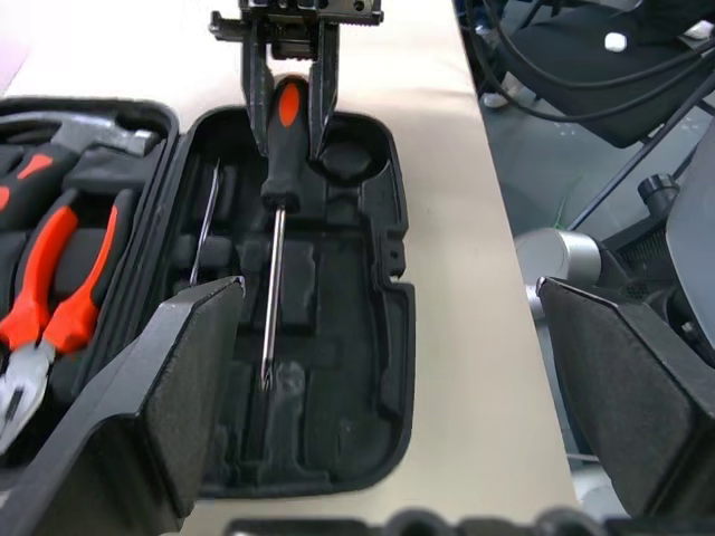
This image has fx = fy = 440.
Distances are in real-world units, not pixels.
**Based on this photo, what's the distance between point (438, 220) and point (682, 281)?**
Approx. 6.0 inches.

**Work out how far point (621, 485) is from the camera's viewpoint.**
Approx. 2.9 inches.

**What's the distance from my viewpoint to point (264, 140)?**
Approx. 9.4 inches.

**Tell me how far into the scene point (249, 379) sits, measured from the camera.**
Approx. 8.5 inches.

